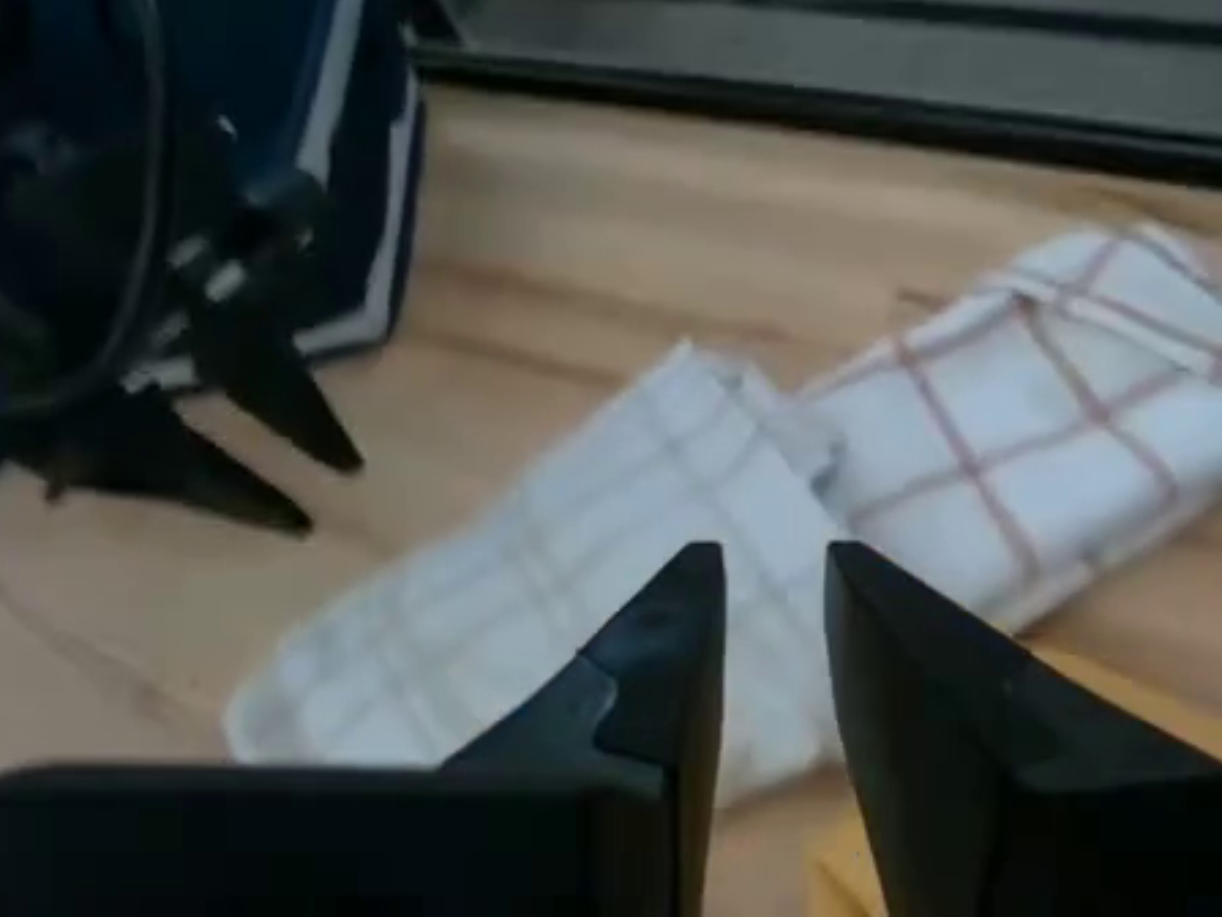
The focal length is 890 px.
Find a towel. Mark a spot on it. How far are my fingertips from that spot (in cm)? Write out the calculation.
Where the fingertips would meet: at (786, 574), depth ~ 10.9 cm
Towel: at (1054, 421), depth ~ 35.1 cm
Ahead = object depth - fingertip depth = 35.1 - 10.9 = 24.2 cm
Right of the fingertips ~ 13.0 cm
Down from the fingertips ~ -1.9 cm
Total distance = sqrt(ahead**2 + right**2 + down**2) = sqrt(24.2**2 + 13.0**2 + (-1.9)**2) = 27.5 cm
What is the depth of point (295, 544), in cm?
44.4
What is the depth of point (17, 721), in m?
0.43
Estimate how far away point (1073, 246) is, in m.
0.38
